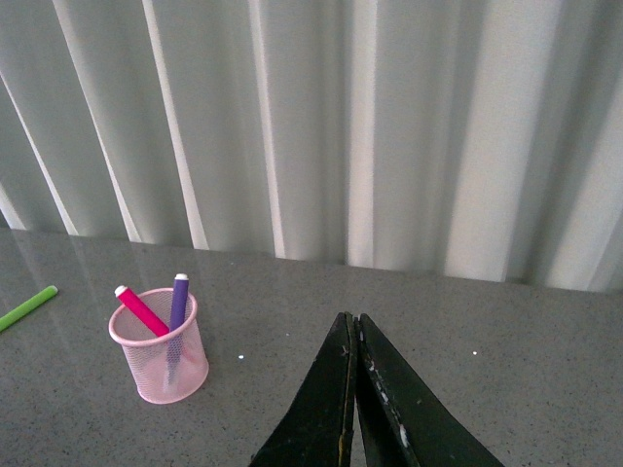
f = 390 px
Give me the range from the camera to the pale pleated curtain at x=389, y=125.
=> Roughly 52.3 cm
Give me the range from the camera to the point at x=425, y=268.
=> Roughly 65.5 cm
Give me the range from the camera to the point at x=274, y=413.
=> Roughly 40.9 cm
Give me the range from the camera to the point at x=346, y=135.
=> Roughly 58.5 cm
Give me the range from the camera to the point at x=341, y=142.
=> Roughly 59.8 cm
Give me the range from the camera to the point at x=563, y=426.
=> Roughly 37.8 cm
